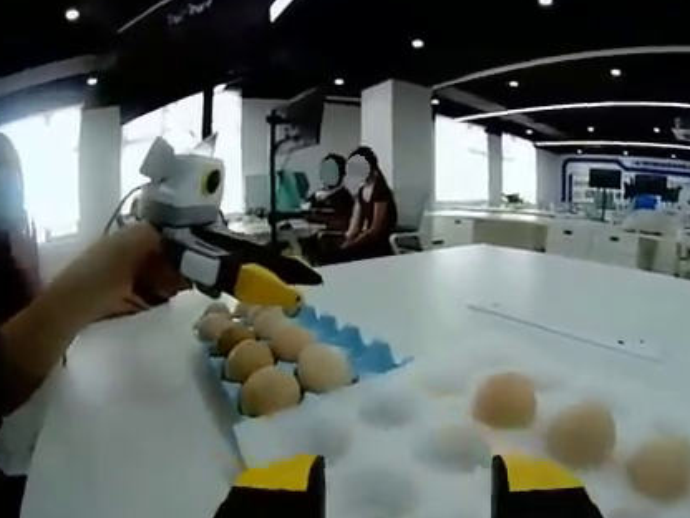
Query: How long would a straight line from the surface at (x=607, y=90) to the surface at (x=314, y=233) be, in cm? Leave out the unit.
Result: 452.0
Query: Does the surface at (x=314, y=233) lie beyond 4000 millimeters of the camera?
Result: No.
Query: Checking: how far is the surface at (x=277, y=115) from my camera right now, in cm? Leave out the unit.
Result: 195.8
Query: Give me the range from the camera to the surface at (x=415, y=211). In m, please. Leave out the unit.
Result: 2.329
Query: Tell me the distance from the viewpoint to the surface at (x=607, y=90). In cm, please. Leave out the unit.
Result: 346.1
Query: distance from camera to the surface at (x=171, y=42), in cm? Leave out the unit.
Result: 77.9
